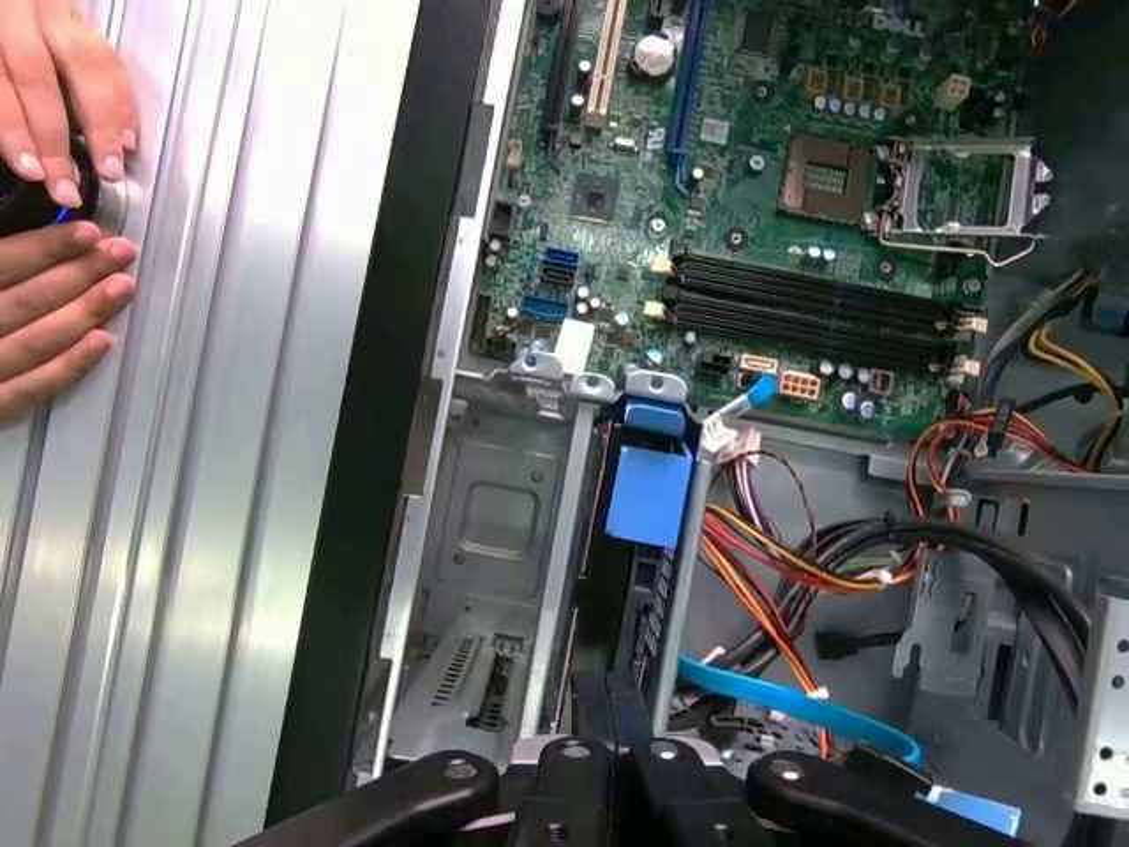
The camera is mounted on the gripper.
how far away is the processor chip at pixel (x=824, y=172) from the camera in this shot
34.1 centimetres.
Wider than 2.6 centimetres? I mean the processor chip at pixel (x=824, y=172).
Yes.
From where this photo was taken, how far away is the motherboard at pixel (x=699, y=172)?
33.1 centimetres.
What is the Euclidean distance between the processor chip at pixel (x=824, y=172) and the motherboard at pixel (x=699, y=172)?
6.5 centimetres.
